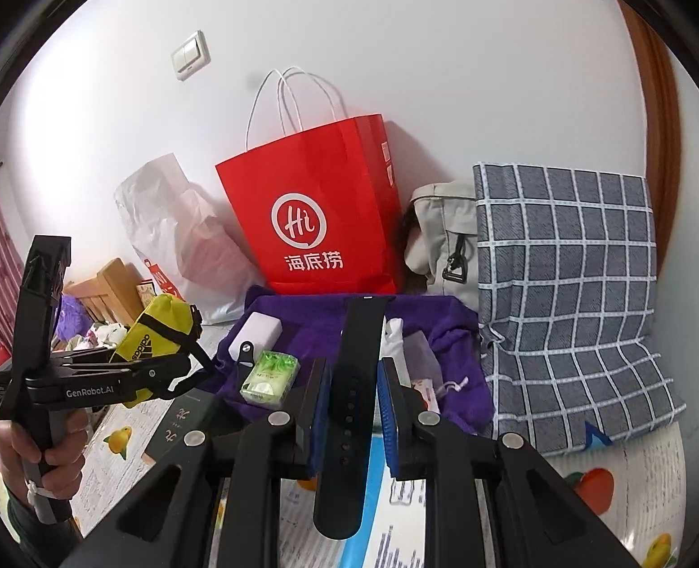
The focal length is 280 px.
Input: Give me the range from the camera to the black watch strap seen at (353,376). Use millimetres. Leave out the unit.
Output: 117
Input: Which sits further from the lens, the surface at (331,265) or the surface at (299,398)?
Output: surface at (331,265)
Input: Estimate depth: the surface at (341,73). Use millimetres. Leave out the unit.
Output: 330
